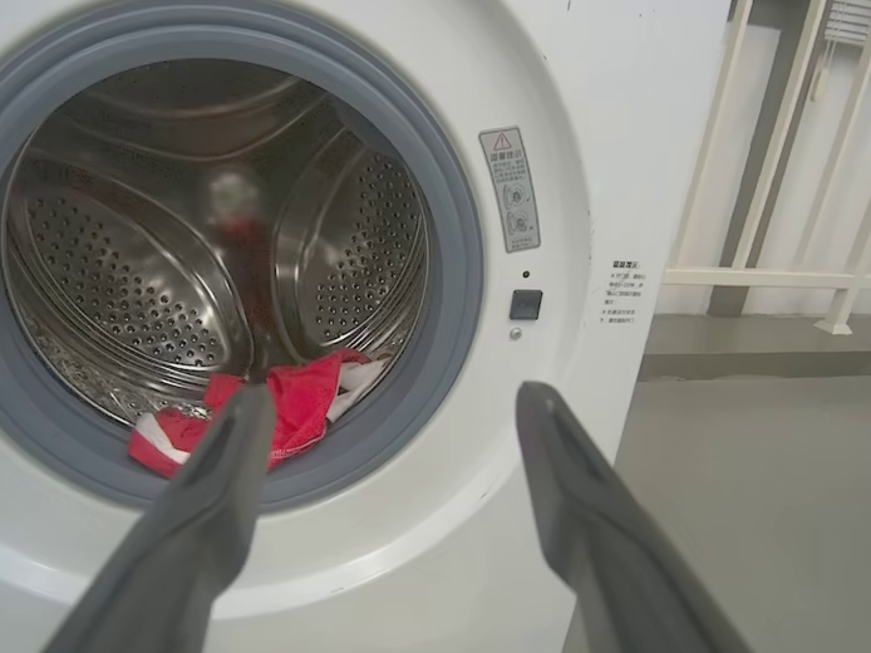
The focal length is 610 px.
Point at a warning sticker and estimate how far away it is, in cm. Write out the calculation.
Pixel: (500, 142)
Opposite edges: (499, 129), (526, 249)
Size in the image = sqrt((526 - 499)^2 + (249 - 129)^2) = 123 px
Actual size: about 8.3 cm
Distance = focal length * actual size / size in the image = 610 * 8.3 / 123 = 41.2 cm
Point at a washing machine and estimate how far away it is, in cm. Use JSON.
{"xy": [82, 136], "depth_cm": 66.5}
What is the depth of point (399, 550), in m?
0.49
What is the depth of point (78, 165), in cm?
67.7
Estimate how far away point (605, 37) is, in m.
0.36
